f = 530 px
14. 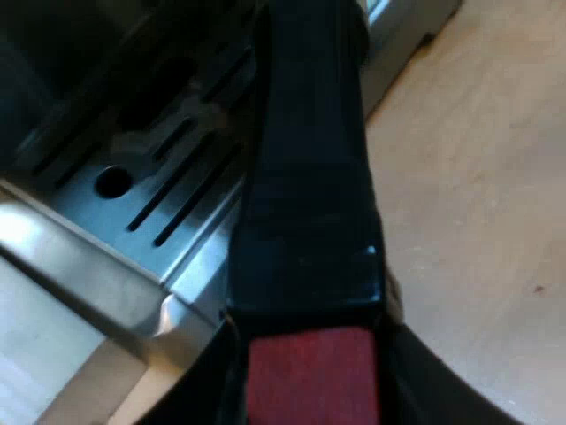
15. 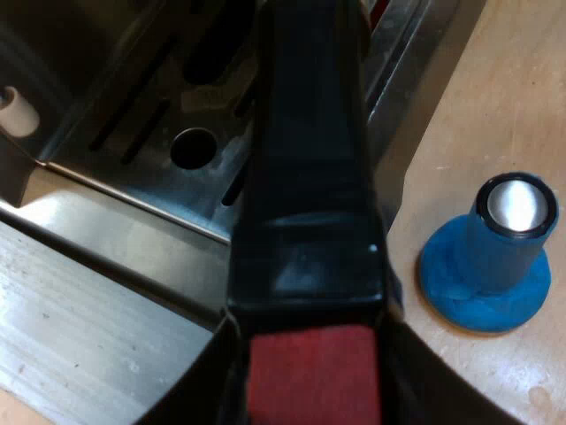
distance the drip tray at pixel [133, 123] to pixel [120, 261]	6 cm
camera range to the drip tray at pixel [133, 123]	22 cm
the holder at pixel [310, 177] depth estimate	9 cm
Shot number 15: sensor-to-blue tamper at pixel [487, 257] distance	18 cm
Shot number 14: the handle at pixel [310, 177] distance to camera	9 cm
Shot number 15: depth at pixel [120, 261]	20 cm
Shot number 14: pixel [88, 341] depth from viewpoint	23 cm
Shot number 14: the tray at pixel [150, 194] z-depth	25 cm
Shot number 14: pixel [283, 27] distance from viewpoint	11 cm
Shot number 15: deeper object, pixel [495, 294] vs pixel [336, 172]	pixel [495, 294]
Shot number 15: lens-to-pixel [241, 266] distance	9 cm
